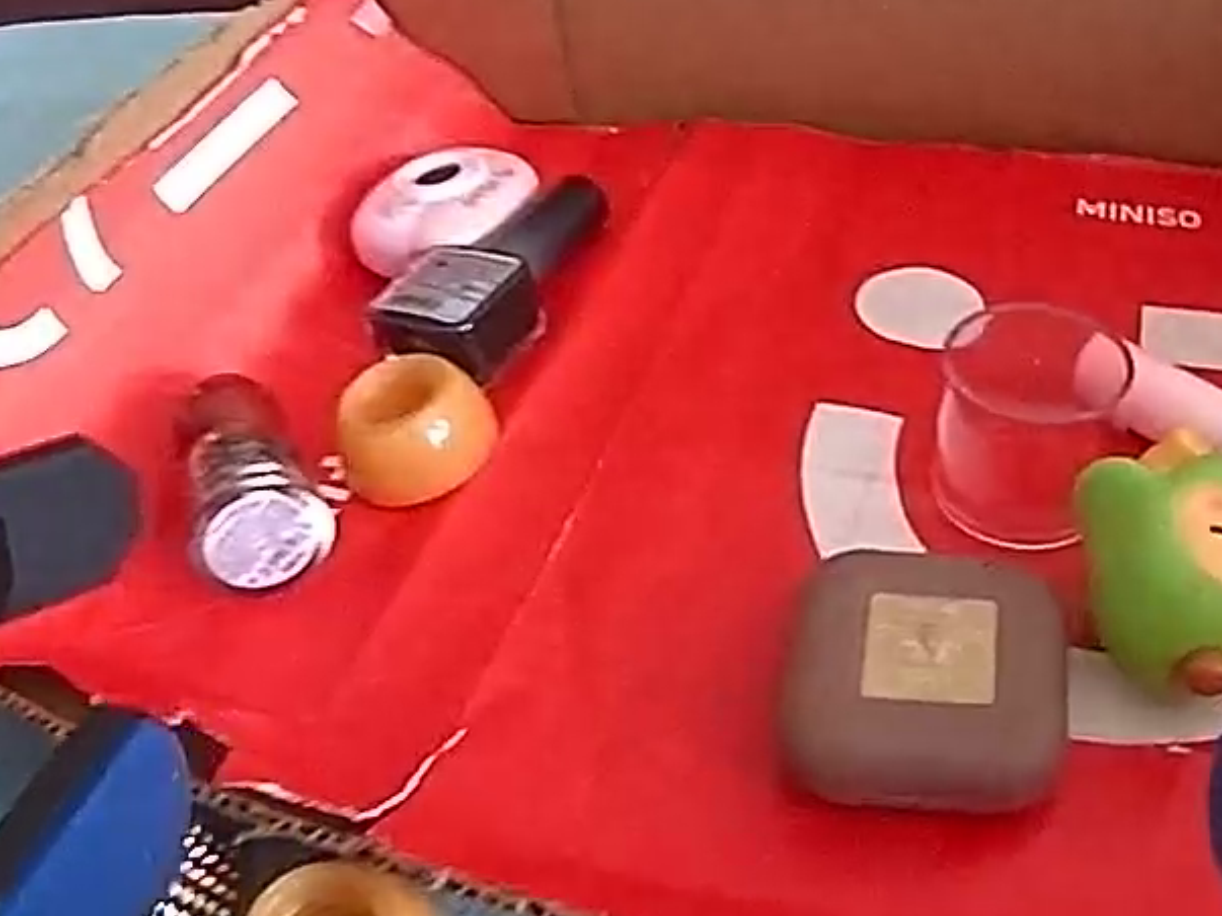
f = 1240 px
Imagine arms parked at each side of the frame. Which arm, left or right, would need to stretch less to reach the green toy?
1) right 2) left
1)
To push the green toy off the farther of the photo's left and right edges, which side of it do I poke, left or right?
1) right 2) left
1)
